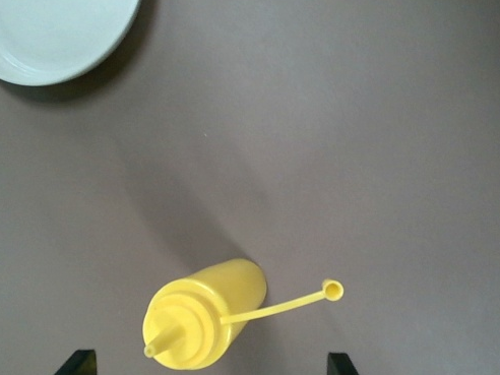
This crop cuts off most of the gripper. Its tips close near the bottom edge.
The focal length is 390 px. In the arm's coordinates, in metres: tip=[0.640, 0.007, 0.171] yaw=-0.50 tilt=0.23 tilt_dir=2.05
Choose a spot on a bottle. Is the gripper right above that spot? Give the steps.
Bottle: at (196, 315)
Where the gripper would land: (235, 333)
Error right in the image ≈ -0.015 m
Error up in the image ≈ 0.013 m
Image right, in the arm's axes = (cos(yaw), sin(yaw)) = (cos(-0.50), sin(-0.50)) = (0.878, -0.479)
Image up, in the arm's axes = (-sin(yaw), cos(yaw)) = (0.479, 0.878)
Move = error right * image right + error up * image up = -0.015 * (0.878, -0.479) + 0.013 * (0.479, 0.878) = (-0.007, 0.019) m
Goal = tip + move = (0.640, 0.007) + (-0.007, 0.019) = (0.633, 0.026) m
Distance to move = sqrt((-0.007)^2 + 0.019^2) = 0.02025 m
Lined up (within 0.02 m)? 0.02025 >= 0.02, so no
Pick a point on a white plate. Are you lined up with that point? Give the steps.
White plate: at (37, 28)
Where the gripper would land: (235, 333)
Error right in the image ≈ -0.214 m
Error up in the image ≈ 0.246 m
Image right, in the arm's axes = (cos(yaw), sin(yaw)) = (cos(-0.50), sin(-0.50)) = (0.878, -0.479)
Image up, in the arm's axes = (-sin(yaw), cos(yaw)) = (0.479, 0.878)
Move = error right * image right + error up * image up = -0.214 * (0.878, -0.479) + 0.246 * (0.479, 0.878) = (-0.070, 0.318) m
Goal = tip + move = (0.640, 0.007) + (-0.070, 0.318) = (0.570, 0.325) m
Distance to move = sqrt((-0.070)^2 + 0.318^2) = 0.326 m
Lined up (within 0.02 m)? 0.326 >= 0.02, so no
